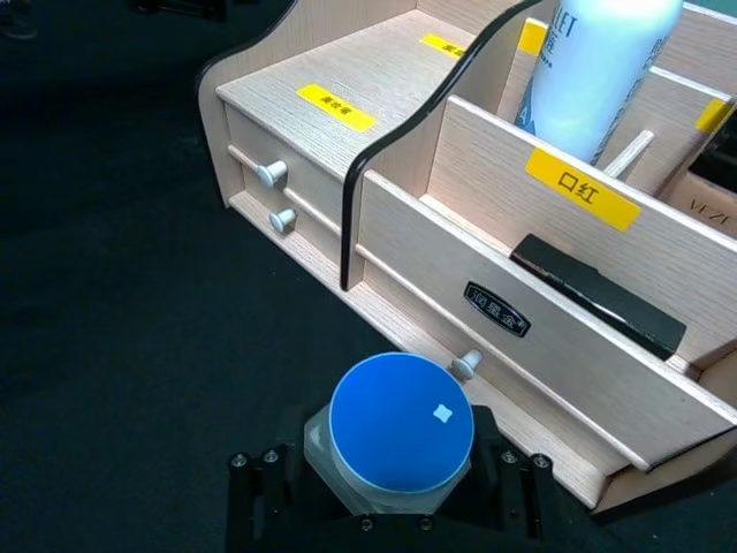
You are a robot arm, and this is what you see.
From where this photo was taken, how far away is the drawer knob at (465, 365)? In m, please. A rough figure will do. Around 0.21 m.
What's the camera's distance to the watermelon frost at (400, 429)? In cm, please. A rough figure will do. Around 16 cm.
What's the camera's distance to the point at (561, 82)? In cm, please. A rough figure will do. Around 19 cm.
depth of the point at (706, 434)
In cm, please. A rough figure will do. Around 14 cm.
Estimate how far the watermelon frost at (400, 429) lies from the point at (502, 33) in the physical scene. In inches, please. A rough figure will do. Around 7 in.
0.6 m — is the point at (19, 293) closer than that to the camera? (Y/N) Y.
